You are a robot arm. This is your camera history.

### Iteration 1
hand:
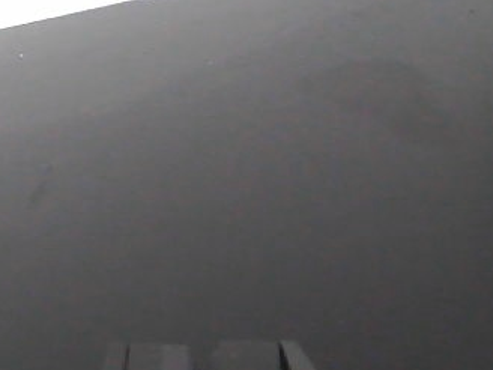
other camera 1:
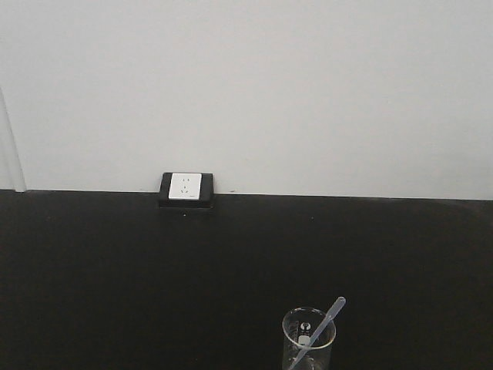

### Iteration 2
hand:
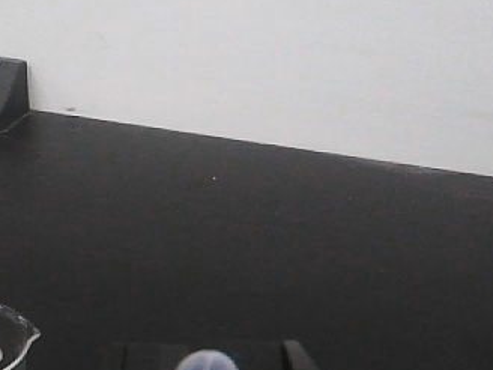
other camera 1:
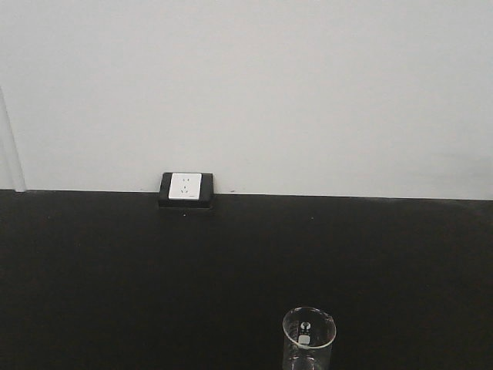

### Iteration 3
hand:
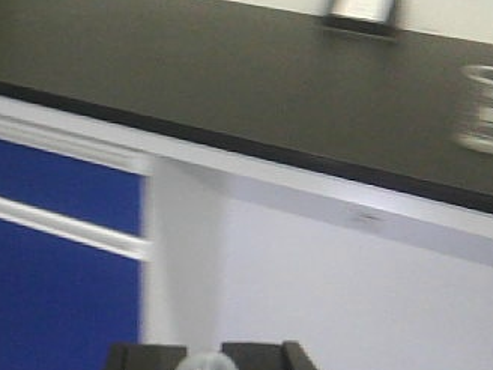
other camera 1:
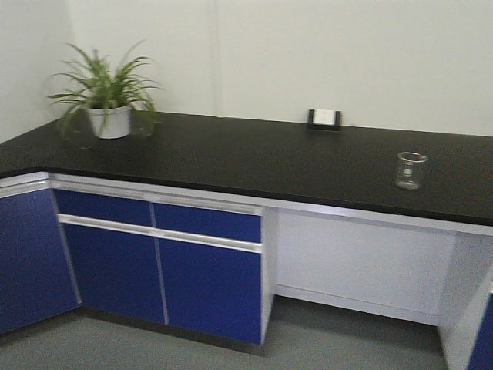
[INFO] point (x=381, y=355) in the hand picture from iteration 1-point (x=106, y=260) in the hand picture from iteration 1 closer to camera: point (x=381, y=355) in the hand picture from iteration 1
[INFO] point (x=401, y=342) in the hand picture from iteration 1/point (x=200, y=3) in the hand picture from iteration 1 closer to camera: point (x=401, y=342) in the hand picture from iteration 1
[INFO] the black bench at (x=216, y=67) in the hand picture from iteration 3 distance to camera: 1.213 meters
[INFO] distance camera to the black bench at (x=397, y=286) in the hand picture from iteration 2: 0.686 meters
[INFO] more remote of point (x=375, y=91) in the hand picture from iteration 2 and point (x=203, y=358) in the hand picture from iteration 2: point (x=375, y=91) in the hand picture from iteration 2
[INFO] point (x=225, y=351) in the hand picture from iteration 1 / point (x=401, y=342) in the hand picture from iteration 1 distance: 0.234 meters
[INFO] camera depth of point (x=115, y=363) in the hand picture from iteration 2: 0.111 meters
